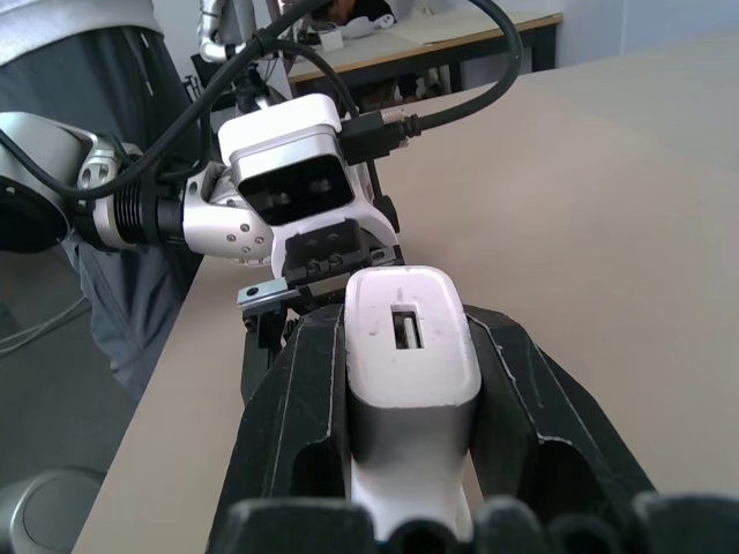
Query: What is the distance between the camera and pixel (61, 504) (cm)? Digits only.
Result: 32.6
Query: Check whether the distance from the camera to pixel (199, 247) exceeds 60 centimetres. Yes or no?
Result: No
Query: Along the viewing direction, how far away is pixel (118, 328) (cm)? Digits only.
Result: 85.2
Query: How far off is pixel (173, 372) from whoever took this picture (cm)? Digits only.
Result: 27.0
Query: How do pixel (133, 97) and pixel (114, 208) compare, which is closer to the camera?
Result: pixel (114, 208)
